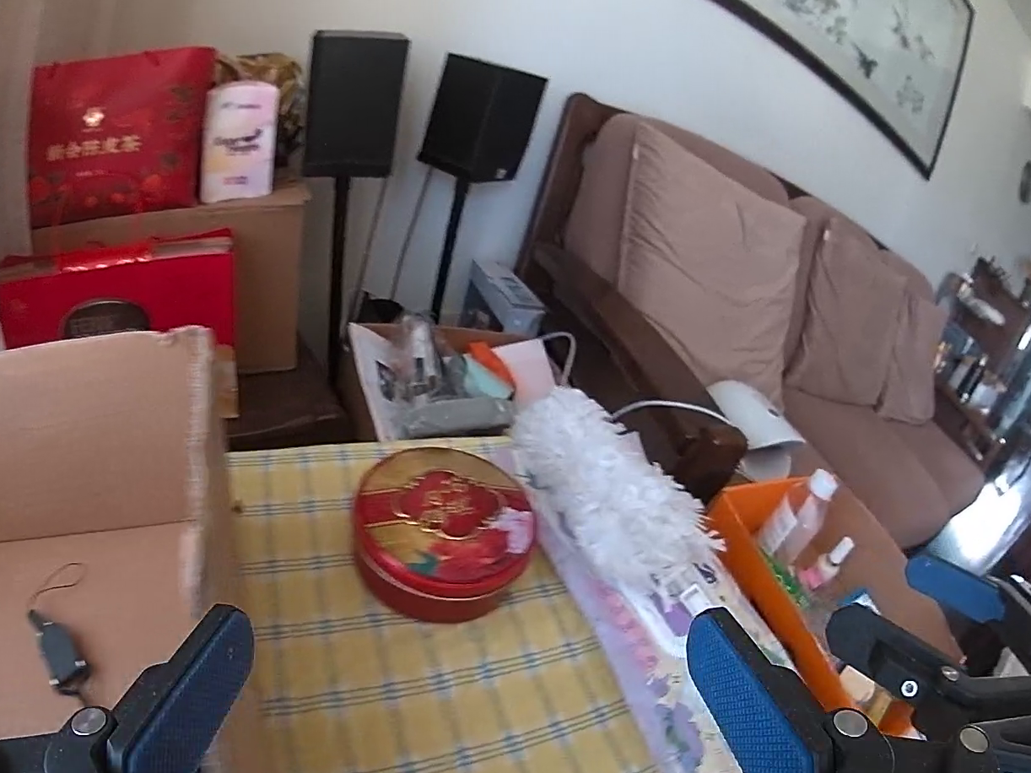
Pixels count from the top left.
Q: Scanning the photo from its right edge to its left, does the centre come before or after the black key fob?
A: before
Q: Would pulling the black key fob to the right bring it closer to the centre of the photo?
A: yes
